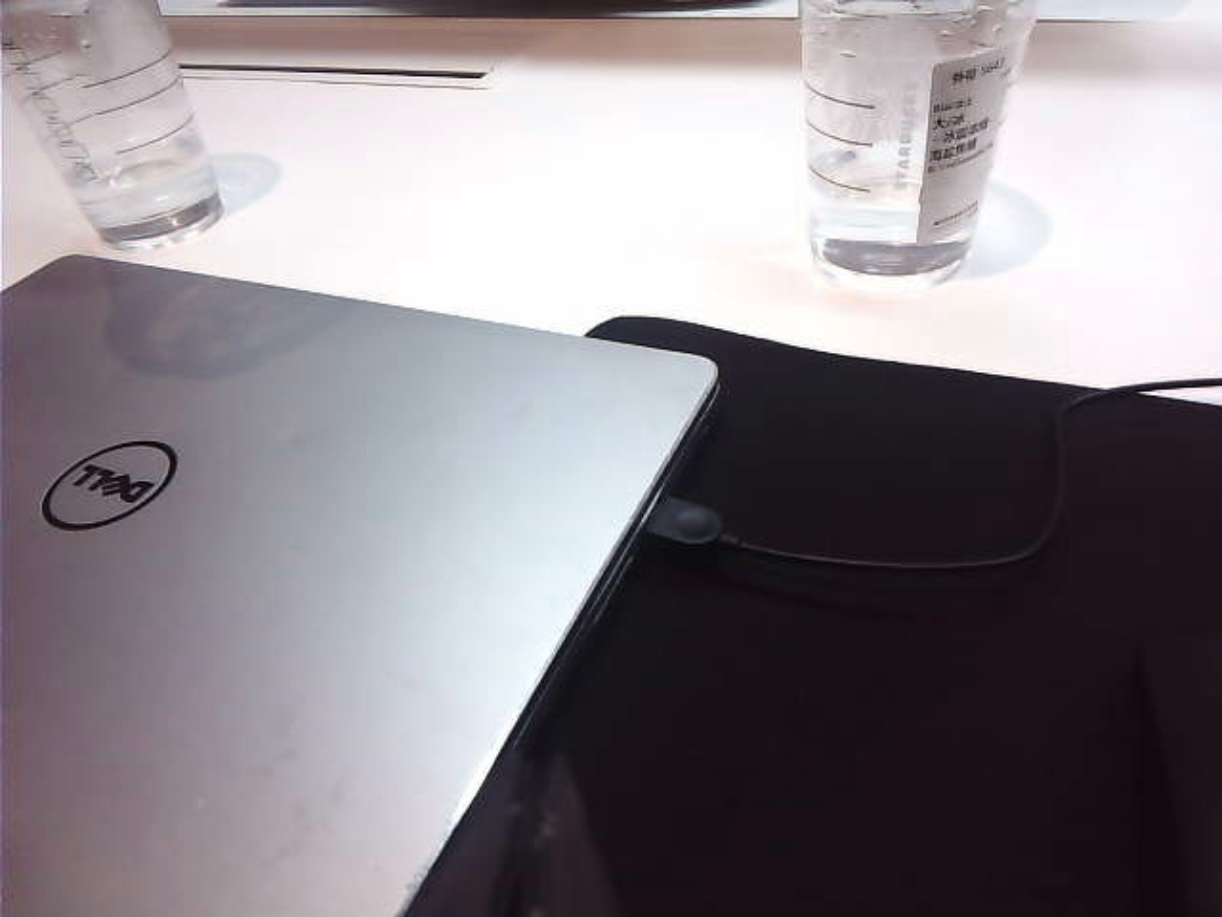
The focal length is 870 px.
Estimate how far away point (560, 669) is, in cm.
20.9
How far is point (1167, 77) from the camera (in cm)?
49.6
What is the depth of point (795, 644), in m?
0.222
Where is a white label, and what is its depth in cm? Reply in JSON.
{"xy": [955, 144], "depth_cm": 30.9}
